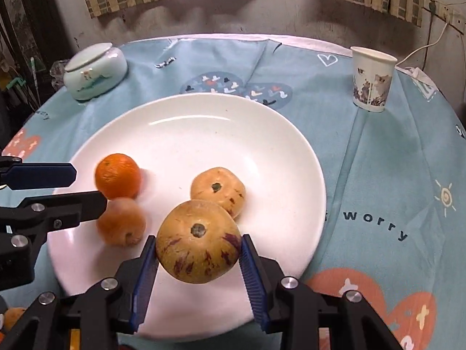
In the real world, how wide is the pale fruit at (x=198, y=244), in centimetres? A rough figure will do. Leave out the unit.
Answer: 4
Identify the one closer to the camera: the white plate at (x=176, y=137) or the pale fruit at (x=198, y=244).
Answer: pale fruit
